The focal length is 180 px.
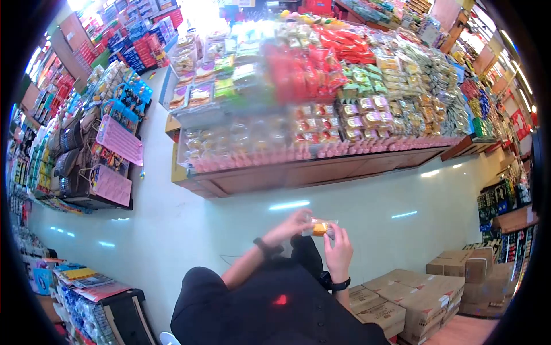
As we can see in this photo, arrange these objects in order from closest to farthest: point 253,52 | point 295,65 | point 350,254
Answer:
point 350,254 < point 253,52 < point 295,65

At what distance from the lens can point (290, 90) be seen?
0.80 metres

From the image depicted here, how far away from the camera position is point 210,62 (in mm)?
760

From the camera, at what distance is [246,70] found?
25.99 inches

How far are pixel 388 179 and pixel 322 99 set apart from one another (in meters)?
1.38

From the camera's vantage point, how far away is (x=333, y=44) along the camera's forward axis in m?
0.69

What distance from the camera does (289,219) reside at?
44.5 cm

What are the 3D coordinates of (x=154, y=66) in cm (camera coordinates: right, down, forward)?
(-208.7, -183.6, 209.4)

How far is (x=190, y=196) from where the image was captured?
5.287 feet

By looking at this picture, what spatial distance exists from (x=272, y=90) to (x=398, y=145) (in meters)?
0.86

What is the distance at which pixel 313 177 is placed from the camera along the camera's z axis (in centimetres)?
141.6

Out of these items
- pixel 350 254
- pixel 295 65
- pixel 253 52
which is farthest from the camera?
pixel 295 65

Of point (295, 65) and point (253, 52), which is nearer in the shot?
point (253, 52)

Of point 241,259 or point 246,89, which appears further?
point 246,89

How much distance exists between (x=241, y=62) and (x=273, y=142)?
42.5 centimetres

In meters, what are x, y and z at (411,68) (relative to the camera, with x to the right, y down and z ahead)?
(0.852, -0.652, 0.713)

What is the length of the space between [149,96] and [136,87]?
35.3 centimetres

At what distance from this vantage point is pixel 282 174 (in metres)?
1.22

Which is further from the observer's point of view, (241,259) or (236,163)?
(236,163)

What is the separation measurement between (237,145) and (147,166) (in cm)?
151.5

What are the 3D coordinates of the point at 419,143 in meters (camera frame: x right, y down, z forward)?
(1.023, -0.210, 0.929)

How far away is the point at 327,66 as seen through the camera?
745 mm

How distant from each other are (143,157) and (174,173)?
3.447 ft
